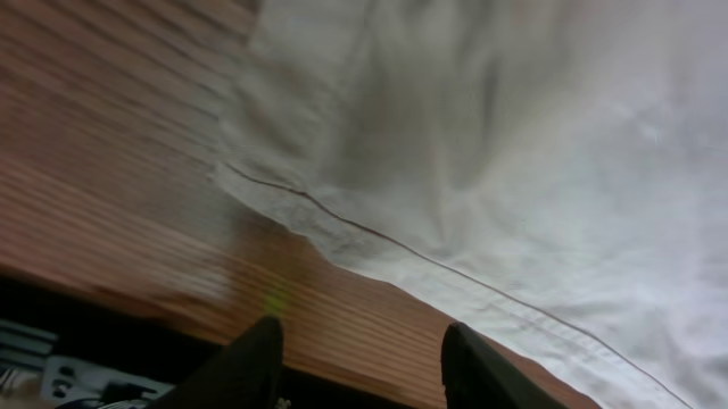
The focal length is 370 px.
The up/down move of the end effector in its own frame that lines it up with the pale fabric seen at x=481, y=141 is 1.5 inches up.
The pale fabric is at a depth of 4.7 inches.
